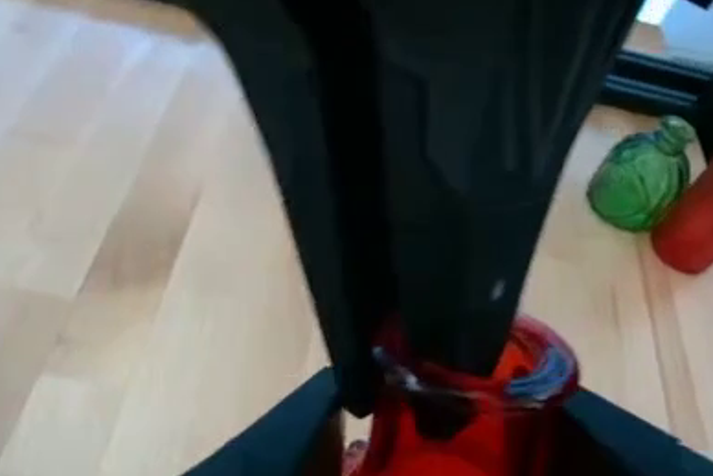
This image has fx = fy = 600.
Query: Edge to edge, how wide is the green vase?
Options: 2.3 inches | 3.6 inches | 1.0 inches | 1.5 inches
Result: 2.3 inches
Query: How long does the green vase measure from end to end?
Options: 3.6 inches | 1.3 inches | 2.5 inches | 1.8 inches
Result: 3.6 inches
